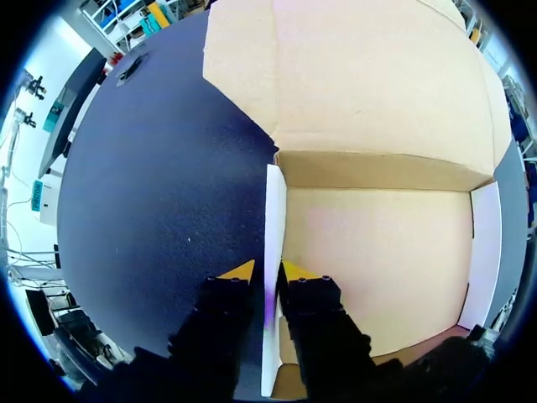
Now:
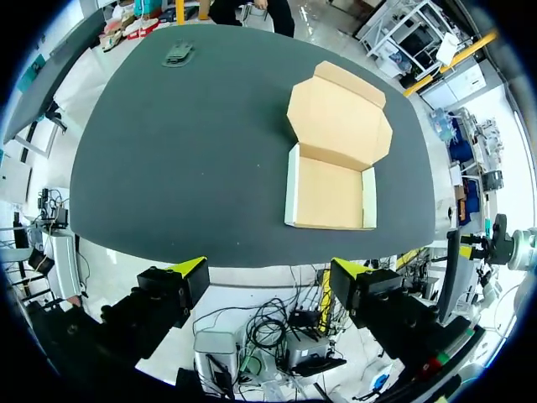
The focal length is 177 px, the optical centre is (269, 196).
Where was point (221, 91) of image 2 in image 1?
[154, 92]
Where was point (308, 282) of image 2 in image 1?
hidden
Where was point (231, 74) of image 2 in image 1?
[177, 60]
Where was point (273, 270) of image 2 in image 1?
hidden
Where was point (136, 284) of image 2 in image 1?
hidden
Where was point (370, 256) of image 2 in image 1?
out of view
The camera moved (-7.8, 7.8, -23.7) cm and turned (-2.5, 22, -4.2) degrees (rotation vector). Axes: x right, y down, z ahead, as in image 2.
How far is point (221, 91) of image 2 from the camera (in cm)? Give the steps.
In image 1: (154, 92)
Lens distortion: too large to triangulate
Depth ~ 32.6 cm
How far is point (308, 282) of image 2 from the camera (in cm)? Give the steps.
In image 1: hidden, so can't triangulate
Depth ~ 104.7 cm
